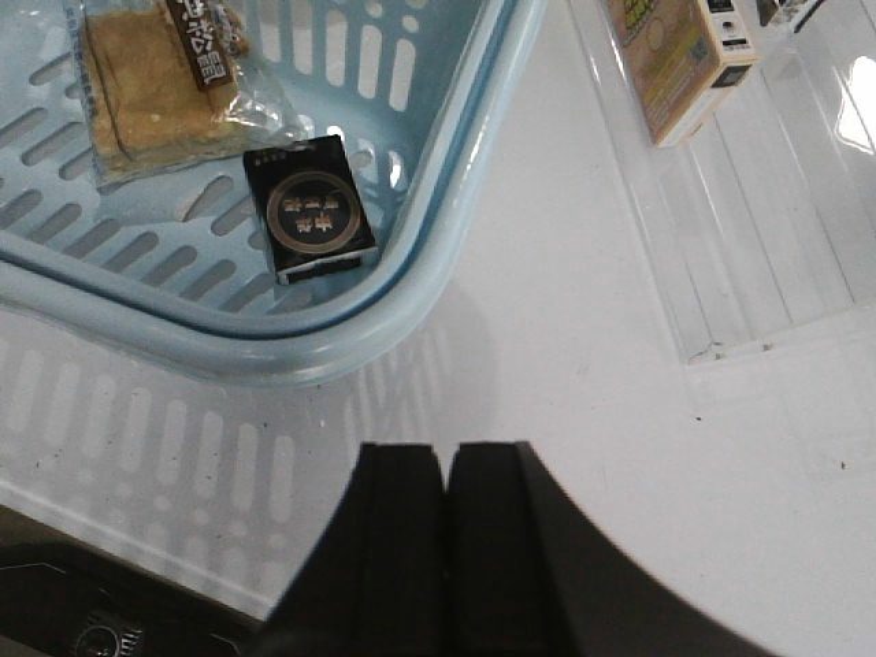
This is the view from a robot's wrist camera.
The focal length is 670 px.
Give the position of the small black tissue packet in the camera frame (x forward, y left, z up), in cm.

[36.4, 6.7, 5.8]

